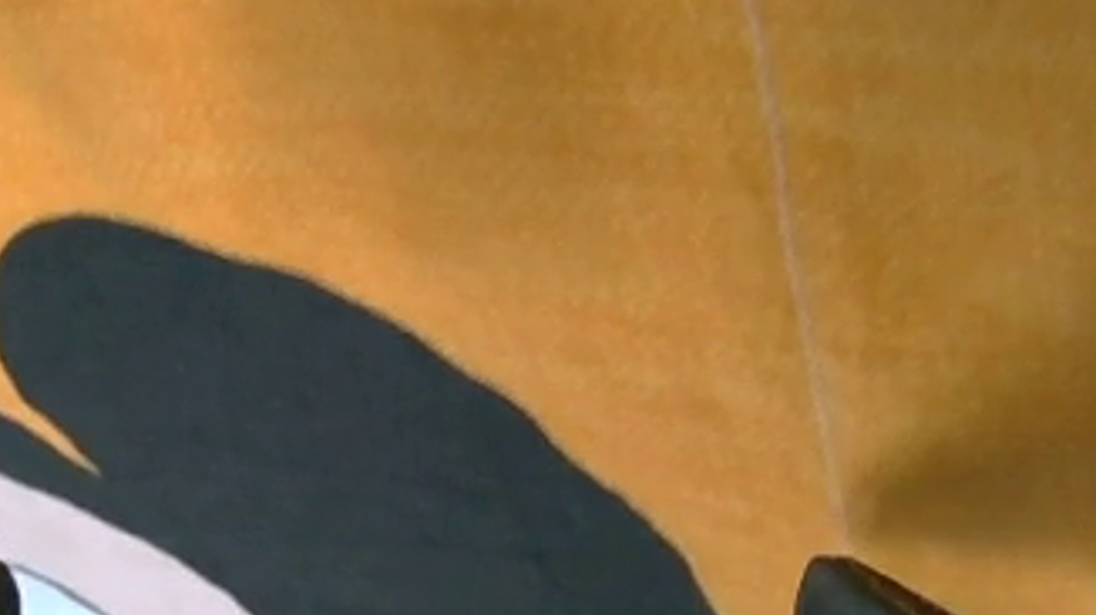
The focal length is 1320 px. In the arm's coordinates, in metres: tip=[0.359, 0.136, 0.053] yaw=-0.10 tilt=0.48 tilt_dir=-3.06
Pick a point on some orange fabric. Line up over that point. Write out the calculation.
Orange fabric: pixel (828, 25)
Where the gripper would land: (520, 377)
Gap right in the picture ≈ 0.023 m
Gap up in the picture ≈ 0.066 m
Picture right, in the arm's axes = (cos(yaw), sin(yaw)) = (cos(-0.10), sin(-0.10)) = (0.995, -0.100)
Picture up, in the arm's axes = (-sin(yaw), cos(yaw)) = (0.100, 0.995)
Move = gap right × picture right + gap up × picture up = 0.023 × (0.995, -0.100) + 0.066 × (0.100, 0.995) = (0.029, 0.063) m
Target = tip + move = (0.359, 0.136) + (0.029, 0.063) = (0.388, 0.199) m
Distance to move = √(0.029² + 0.063²) = 0.069 m
Lined up already (within 0.02 m)? 0.069 ≥ 0.02, so no
